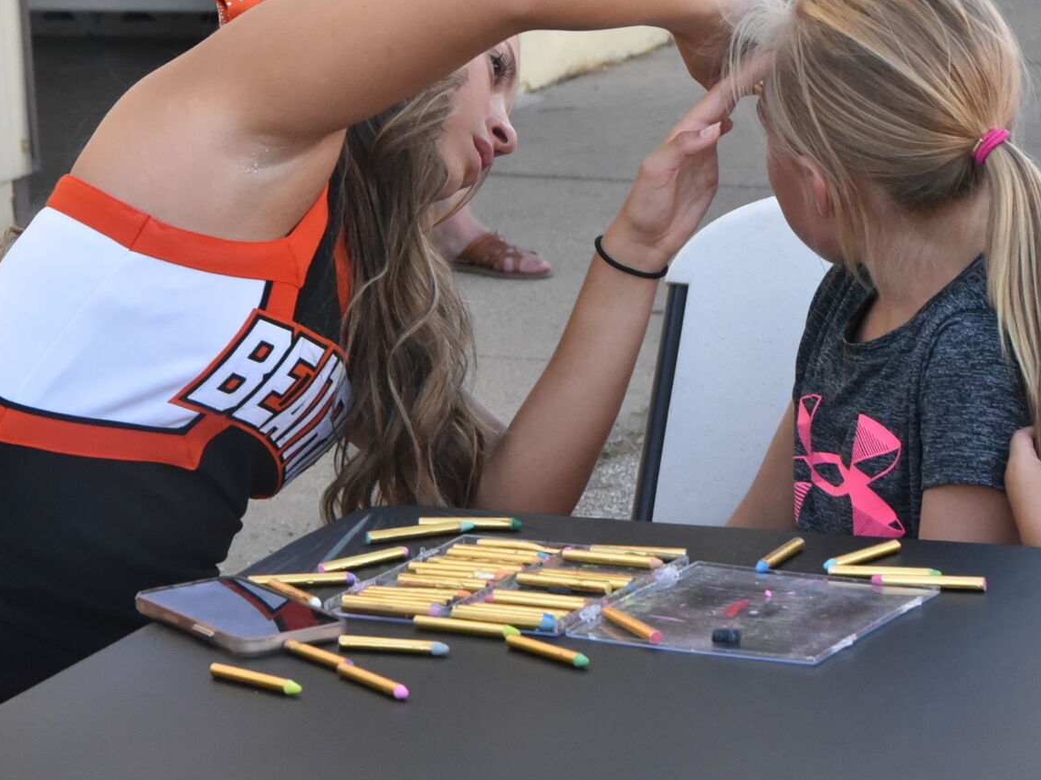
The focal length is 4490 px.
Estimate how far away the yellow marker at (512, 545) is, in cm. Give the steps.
Opposite edges: (475, 540), (559, 549)
Real size parallel to the image plane ≈ 5.8 cm
Size in pixels = √((559 − 475)² + (549 − 540)²) = 84 px
Distance from the camera = focal length × real size / size in pixels = 4490 × 5.8 / 84 = 310.0 cm
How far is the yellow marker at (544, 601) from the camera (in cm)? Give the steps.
Opposite edges: (488, 594), (586, 605)
Real size parallel to the image plane ≈ 6.4 cm
Size in pixels = √((586 − 488)² + (605 − 594)²) = 99 px
Distance from the camera = focal length × real size / size in pixels = 4490 × 6.4 / 99 = 290.3 cm
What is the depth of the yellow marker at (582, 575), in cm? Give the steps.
Opposite edges: (521, 572), (629, 583)
Real size parallel to the image plane ≈ 7.2 cm
Size in pixels = √((629 − 521)² + (583 − 572)²) = 109 px
Distance from the camera = focal length × real size / size in pixels = 4490 × 7.2 / 109 = 296.6 cm
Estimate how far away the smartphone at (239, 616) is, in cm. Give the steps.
Opposite edges: (136, 597), (341, 632)
Real size parallel to the image plane ≈ 13.6 cm
Size in pixels = √((341 − 136)² + (632 − 597)²) = 208 px
Distance from the camera = focal length × real size / size in pixels = 4490 × 13.6 / 208 = 293.6 cm
